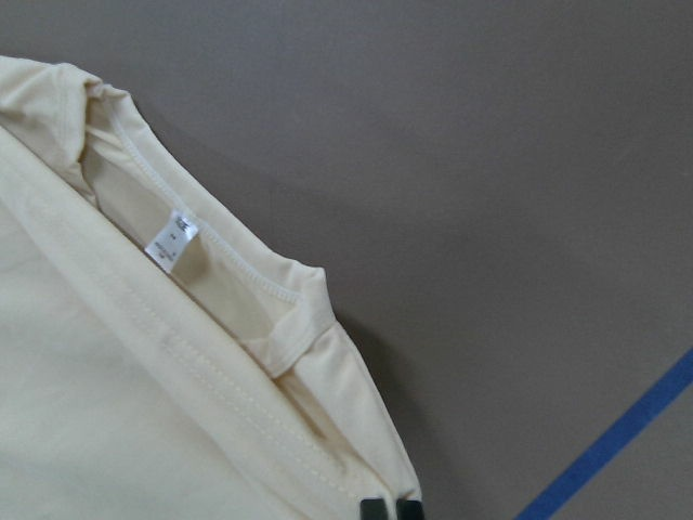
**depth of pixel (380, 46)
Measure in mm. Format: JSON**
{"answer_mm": 232}

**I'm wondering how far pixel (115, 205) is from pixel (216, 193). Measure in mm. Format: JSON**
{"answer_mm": 48}

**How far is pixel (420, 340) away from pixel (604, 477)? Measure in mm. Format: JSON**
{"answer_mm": 98}

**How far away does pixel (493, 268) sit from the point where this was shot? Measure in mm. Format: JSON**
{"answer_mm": 225}

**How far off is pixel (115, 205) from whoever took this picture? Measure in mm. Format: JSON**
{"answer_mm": 220}

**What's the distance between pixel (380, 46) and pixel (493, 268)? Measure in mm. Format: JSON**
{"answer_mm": 115}

